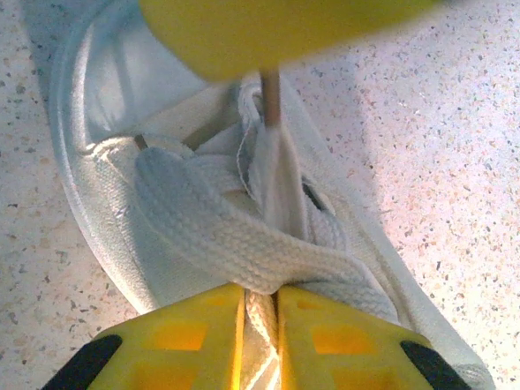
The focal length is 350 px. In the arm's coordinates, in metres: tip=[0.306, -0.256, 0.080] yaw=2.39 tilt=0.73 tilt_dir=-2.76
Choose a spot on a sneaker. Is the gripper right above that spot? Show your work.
Sneaker: pixel (97, 187)
Spot straight below the gripper: (260, 303)
Offset right in the picture ~ -0.046 m
Offset up in the picture ~ 0.033 m
Picture right, in the arm's axes = (cos(yaw), sin(yaw)) = (cos(2.39), sin(2.39)) = (-0.731, 0.683)
Picture up, in the arm's axes = (-sin(yaw), cos(yaw)) = (-0.683, -0.731)
Move = offset right * picture right + offset up * picture up = -0.046 * (-0.731, 0.683) + 0.033 * (-0.683, -0.731) = (0.011, -0.056) m
Target = tip + move = (0.306, -0.256) + (0.011, -0.056) = (0.317, -0.312) m
Distance to move = sqrt(0.011**2 + (-0.056)**2) = 0.057 m
Lined up (within 0.02 m)? 0.057 >= 0.02, so no
